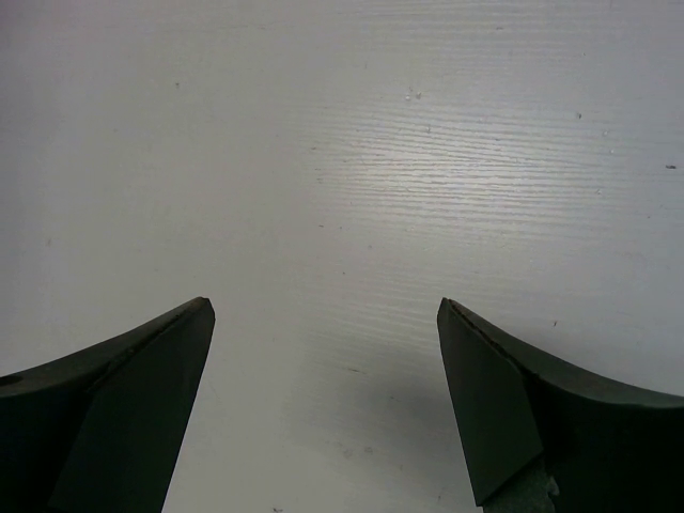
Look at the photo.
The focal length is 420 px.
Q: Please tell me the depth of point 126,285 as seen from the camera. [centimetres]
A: ~33.9cm
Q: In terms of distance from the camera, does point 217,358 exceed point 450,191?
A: Yes
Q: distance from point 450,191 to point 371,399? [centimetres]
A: ~13.9cm
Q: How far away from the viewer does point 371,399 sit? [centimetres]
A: ~26.8cm
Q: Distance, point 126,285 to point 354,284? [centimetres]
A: ~19.6cm
